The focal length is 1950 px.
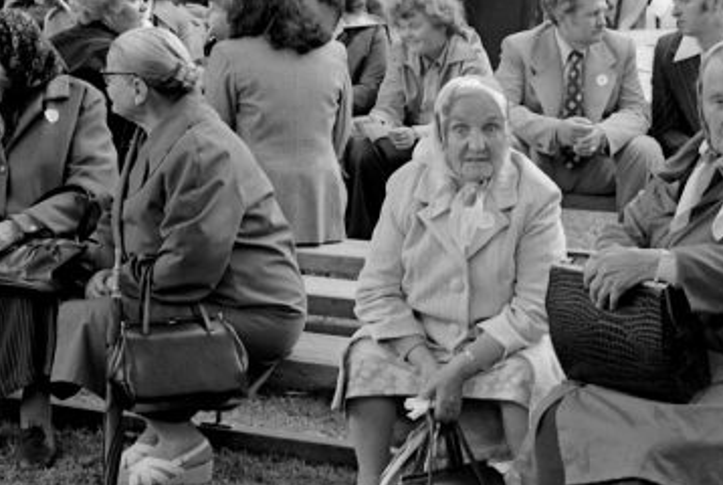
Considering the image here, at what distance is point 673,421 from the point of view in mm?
4087

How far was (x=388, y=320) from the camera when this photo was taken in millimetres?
4968

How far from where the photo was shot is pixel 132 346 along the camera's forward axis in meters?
5.19

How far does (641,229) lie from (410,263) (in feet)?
2.38

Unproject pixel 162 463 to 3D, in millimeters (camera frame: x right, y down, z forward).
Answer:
(-557, 619, 5477)

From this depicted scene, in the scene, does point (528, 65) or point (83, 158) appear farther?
point (528, 65)

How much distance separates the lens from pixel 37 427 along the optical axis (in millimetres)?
5754

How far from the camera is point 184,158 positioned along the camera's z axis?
5313mm

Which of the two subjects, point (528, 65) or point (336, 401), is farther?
point (528, 65)

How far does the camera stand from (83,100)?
592cm

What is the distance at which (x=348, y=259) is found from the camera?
6.28 meters

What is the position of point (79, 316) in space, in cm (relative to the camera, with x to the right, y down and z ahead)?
(-79, 21, 550)

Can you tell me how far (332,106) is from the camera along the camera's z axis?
6.47 meters

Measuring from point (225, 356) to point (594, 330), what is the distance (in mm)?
1377

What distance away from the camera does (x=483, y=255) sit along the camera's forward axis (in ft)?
16.2

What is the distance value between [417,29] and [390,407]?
2313 millimetres

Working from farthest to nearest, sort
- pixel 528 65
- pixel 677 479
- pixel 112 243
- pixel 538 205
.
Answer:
pixel 528 65, pixel 112 243, pixel 538 205, pixel 677 479

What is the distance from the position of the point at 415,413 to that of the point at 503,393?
9.0 inches

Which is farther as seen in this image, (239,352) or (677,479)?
(239,352)

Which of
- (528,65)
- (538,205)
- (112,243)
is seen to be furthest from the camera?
(528,65)

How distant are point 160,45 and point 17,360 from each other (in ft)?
3.50

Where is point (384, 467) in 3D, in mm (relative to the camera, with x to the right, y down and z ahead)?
(60, 582, 5066)

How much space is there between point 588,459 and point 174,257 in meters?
1.55
